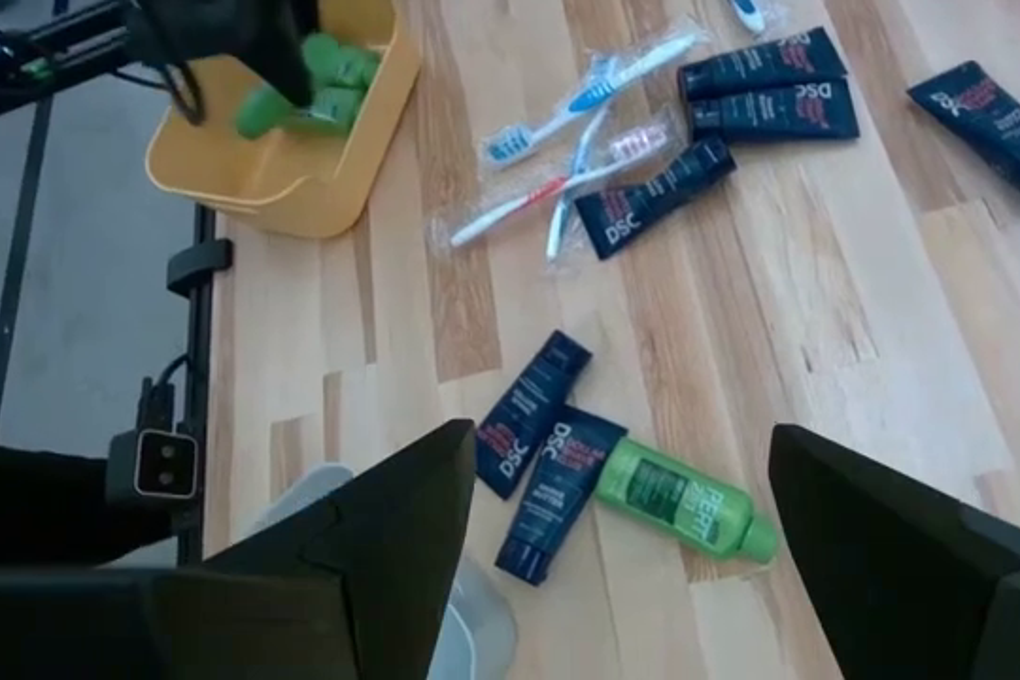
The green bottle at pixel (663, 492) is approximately three centimetres in width.
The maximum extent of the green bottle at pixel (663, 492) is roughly ten centimetres.
